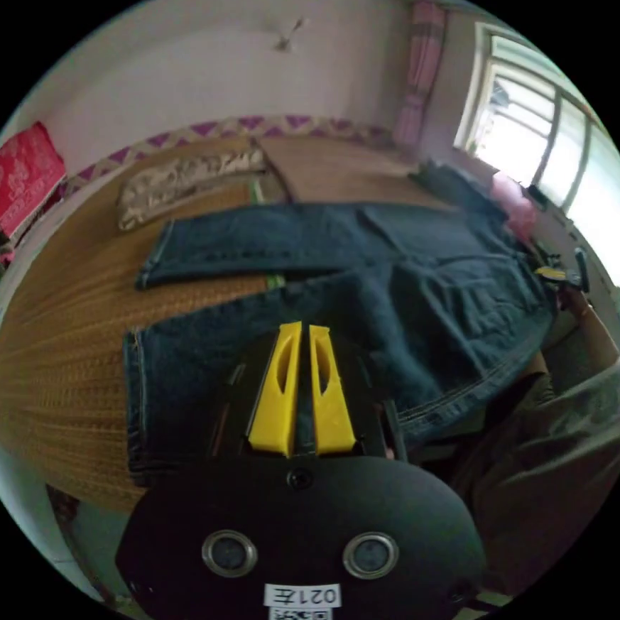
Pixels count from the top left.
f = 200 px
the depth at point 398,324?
~0.264 m
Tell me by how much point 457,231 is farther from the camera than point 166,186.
~0.150 m
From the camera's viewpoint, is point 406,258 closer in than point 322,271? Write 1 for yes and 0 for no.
0
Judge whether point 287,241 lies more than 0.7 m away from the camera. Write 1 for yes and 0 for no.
0
